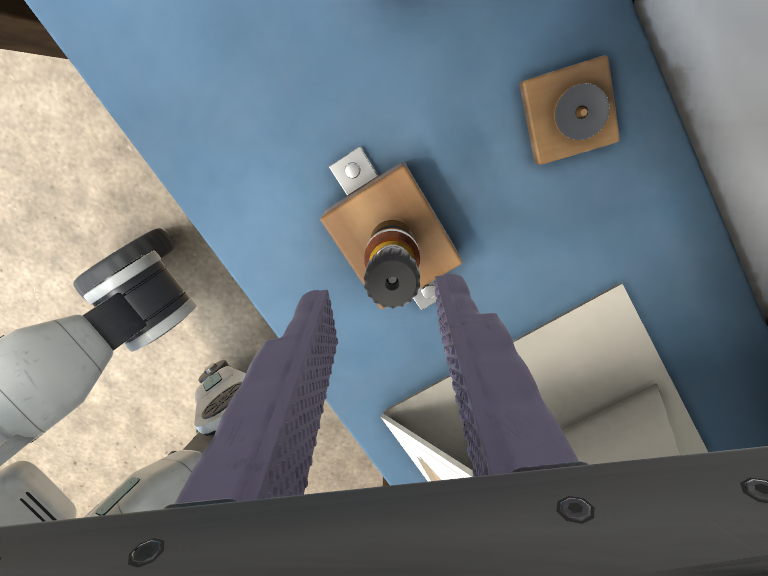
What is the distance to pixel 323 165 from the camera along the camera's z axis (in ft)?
1.057

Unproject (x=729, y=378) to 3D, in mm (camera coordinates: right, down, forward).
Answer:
(249, 65, 367)

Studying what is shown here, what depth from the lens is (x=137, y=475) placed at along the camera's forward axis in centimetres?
73.5

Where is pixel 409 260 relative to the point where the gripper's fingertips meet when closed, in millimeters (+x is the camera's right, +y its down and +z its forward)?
(11, -21, 25)

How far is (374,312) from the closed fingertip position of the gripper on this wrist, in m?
0.147

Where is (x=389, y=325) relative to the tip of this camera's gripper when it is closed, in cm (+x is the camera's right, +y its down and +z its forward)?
(0.3, 1.7, 15.0)

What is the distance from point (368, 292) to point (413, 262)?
25 mm

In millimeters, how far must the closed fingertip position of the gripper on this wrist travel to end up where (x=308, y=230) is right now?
145

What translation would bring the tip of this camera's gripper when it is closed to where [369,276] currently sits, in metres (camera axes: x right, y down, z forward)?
(-0.007, -0.014, 0.025)

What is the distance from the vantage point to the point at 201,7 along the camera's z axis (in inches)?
11.56

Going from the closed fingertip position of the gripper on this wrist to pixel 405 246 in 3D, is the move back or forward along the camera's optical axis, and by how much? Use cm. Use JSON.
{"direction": "forward", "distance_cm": 5.4}

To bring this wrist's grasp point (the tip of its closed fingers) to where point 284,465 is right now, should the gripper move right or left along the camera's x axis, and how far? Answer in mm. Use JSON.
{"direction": "left", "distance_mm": 22}

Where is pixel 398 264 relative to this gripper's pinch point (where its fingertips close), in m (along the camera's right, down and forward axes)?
(0.006, -0.020, 0.023)

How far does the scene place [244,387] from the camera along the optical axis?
13.5 cm

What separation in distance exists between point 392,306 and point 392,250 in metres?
0.026

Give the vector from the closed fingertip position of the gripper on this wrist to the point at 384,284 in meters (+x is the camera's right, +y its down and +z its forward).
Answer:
(0.000, -0.010, 0.027)

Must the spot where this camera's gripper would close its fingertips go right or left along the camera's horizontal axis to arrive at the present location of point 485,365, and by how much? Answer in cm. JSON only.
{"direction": "right", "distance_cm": 2.5}

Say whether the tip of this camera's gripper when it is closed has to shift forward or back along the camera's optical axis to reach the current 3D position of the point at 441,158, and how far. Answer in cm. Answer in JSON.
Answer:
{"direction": "forward", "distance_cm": 11.1}

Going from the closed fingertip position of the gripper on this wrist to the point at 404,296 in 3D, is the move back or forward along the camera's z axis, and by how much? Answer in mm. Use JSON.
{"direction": "forward", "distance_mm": 28}

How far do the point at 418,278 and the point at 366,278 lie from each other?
0.94 inches
